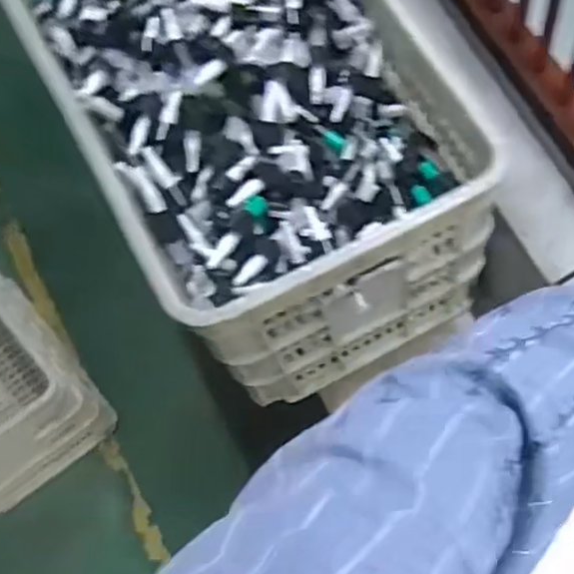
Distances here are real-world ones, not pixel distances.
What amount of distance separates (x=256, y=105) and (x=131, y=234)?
186mm

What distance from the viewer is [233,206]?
0.647 metres

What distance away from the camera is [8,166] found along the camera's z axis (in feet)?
6.159

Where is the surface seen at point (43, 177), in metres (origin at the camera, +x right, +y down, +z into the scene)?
(-0.584, -0.243, 1.866)

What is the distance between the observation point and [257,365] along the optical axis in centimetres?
69.7

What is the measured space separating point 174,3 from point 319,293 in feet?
1.186

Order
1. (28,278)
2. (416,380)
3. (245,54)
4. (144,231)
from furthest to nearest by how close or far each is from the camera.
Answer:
(28,278)
(245,54)
(144,231)
(416,380)

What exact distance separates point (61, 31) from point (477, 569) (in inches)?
27.82

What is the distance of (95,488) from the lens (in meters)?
1.558

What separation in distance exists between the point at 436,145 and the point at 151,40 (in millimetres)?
309

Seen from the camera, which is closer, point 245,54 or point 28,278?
point 245,54

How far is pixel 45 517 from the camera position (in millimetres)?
1532

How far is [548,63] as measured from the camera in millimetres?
716

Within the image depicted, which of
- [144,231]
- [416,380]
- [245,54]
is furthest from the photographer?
[245,54]

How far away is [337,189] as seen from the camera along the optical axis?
0.720m

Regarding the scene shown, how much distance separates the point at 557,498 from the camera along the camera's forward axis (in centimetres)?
27.3

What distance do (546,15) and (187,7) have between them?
14.94 inches

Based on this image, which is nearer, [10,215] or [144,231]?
[144,231]

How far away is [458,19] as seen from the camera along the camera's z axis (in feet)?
2.728

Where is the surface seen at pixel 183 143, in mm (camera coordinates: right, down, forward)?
(-92, -132, 708)

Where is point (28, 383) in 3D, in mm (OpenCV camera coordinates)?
(-608, 261, 1681)

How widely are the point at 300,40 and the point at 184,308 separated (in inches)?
12.66

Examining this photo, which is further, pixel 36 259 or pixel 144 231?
pixel 36 259
